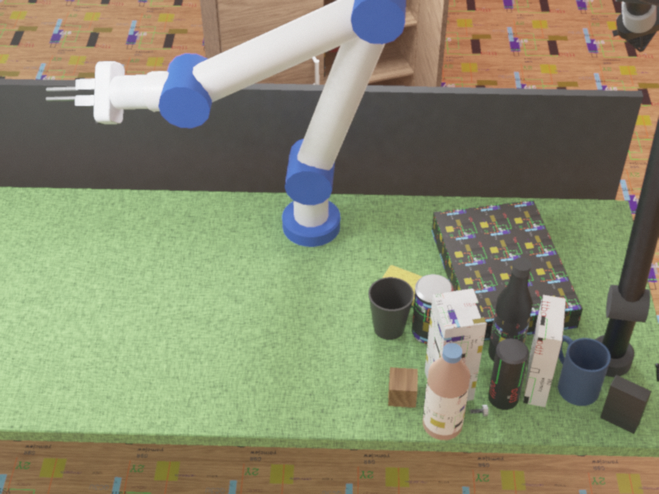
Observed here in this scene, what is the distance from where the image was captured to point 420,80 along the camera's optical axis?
9.937 feet

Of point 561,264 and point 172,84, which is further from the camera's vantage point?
point 561,264

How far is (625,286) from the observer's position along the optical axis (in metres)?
1.686

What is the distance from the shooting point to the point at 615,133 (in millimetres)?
2139

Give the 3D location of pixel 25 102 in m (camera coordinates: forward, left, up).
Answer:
(2.129, 0.623, 0.297)

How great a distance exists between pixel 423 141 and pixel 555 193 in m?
0.329

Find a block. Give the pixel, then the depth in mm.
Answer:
(403,387), 1737 mm

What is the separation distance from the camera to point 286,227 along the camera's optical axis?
2027mm

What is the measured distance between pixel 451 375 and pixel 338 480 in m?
1.016

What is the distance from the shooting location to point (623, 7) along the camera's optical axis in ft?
5.806

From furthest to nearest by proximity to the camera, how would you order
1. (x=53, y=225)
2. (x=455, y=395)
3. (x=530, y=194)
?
(x=530, y=194) > (x=53, y=225) > (x=455, y=395)

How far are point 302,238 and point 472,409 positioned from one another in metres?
0.491

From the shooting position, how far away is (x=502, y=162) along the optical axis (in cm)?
220.5

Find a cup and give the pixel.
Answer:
[390, 299]

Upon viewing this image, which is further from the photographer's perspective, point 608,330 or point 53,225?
point 53,225

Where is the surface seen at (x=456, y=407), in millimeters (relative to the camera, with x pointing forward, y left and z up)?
(1657, -203, -256)

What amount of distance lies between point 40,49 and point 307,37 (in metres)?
2.385

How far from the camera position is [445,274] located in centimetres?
198.1

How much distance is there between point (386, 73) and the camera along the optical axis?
3109 mm
